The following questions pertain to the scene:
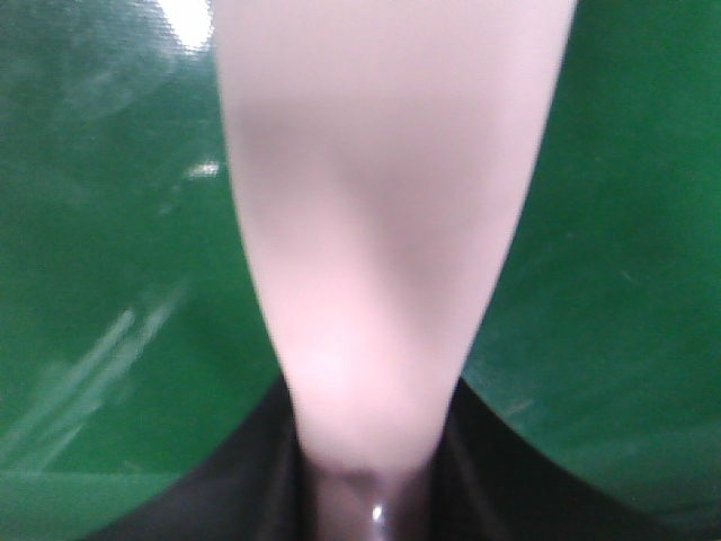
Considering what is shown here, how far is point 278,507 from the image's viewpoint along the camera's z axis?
6.6 centimetres

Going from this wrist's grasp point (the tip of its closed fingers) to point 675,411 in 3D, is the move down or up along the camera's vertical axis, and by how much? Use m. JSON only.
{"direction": "down", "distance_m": 0.022}

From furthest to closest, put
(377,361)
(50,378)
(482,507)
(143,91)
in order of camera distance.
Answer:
(50,378) → (143,91) → (377,361) → (482,507)

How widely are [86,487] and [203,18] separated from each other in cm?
15.5

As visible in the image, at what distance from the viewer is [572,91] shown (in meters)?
0.143

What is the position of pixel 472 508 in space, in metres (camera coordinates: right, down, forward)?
(0.014, 0.031, 0.068)

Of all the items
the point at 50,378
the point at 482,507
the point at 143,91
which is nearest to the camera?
the point at 482,507

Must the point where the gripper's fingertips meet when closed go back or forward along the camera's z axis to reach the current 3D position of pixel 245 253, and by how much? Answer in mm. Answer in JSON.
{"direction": "forward", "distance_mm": 38}

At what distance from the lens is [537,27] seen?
0.102 meters

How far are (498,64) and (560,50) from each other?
68 millimetres

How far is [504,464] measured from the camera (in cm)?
7.5

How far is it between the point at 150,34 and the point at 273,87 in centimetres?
7.1

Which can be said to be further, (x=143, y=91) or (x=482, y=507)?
(x=143, y=91)

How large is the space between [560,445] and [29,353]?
17.0 centimetres

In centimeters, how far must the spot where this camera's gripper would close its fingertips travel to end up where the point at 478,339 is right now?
6.1

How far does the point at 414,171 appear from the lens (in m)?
0.078

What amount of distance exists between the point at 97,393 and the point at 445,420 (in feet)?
0.425

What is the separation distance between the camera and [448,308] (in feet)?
0.296

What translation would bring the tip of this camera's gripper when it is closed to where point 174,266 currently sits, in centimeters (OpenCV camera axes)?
(-5.3, -2.6, 3.9)

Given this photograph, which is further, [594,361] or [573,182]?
[594,361]

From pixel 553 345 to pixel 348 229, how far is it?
0.376ft

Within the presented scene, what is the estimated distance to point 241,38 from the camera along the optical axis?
8.5 centimetres

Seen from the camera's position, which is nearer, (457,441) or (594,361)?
(457,441)

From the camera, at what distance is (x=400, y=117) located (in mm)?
75

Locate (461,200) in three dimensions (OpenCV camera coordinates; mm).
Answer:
(15, -8, 84)

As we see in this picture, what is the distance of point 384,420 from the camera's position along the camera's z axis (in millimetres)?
89

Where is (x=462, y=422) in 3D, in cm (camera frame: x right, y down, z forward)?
(1.6, 2.7, 8.7)
